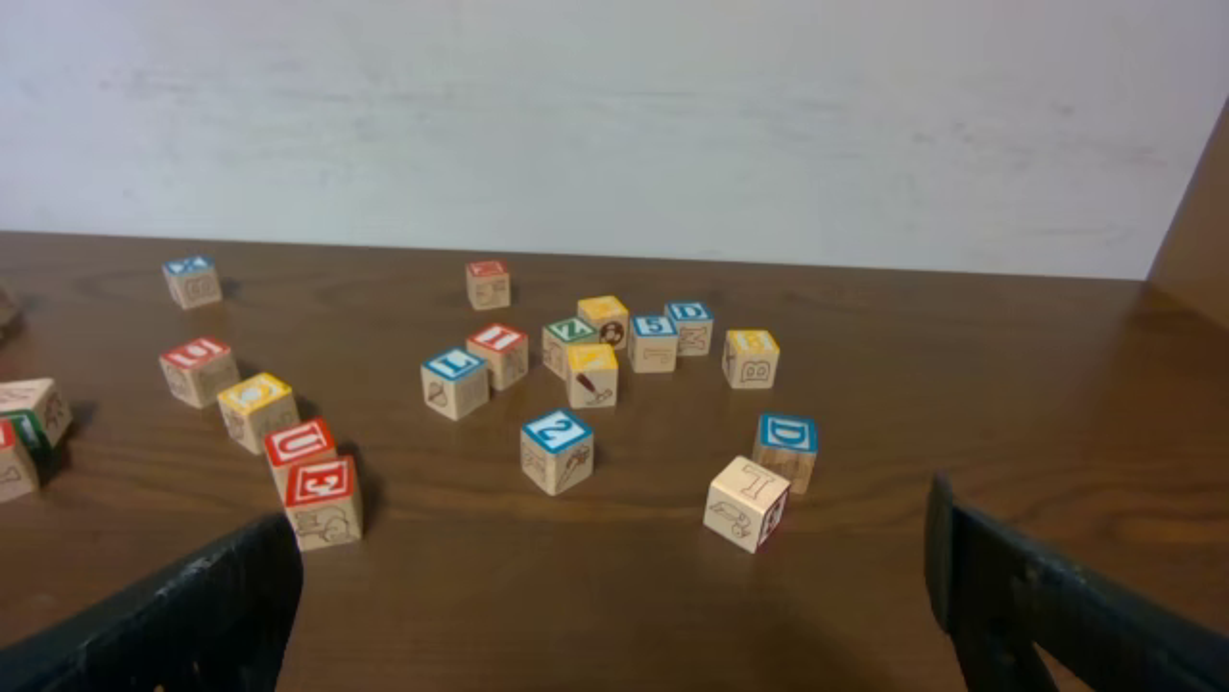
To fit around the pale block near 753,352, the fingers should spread 3.8 cm.
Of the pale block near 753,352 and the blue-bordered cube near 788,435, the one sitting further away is the pale block.
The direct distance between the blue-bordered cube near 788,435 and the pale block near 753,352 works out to 9.0 cm.
